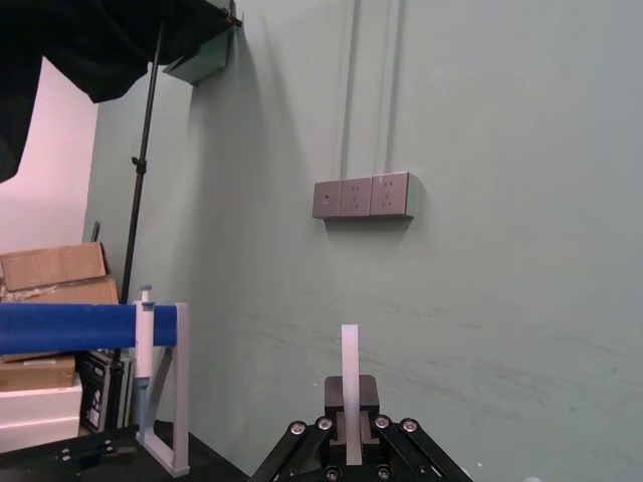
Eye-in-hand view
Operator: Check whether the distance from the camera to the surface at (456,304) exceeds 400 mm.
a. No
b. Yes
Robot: b.
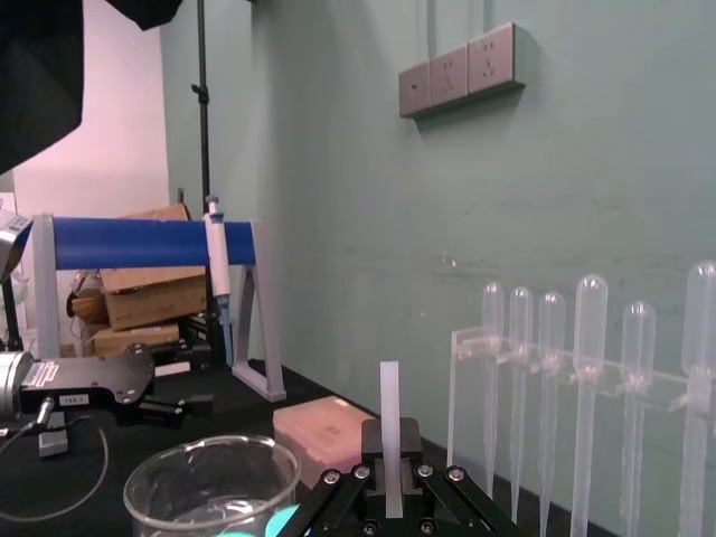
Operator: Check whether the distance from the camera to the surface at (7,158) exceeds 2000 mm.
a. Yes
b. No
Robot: b.
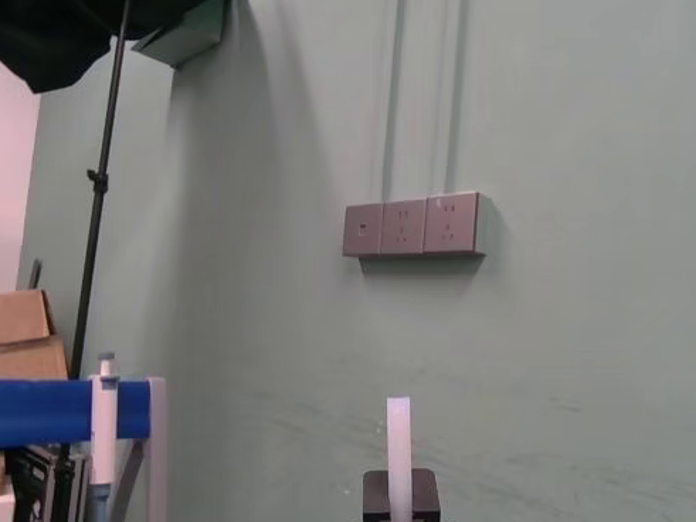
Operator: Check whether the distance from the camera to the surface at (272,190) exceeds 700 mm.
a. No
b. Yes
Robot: b.
